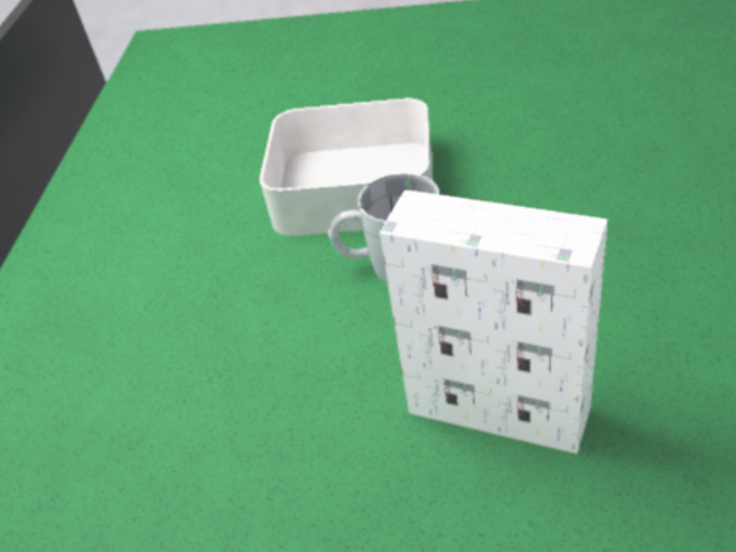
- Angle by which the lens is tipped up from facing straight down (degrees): 49 degrees
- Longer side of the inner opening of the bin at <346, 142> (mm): 187 mm
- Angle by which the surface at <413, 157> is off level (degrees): 0 degrees
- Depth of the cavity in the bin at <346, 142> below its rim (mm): 63 mm
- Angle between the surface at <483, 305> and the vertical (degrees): 0 degrees
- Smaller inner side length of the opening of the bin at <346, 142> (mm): 167 mm
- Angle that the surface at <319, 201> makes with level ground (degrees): 90 degrees
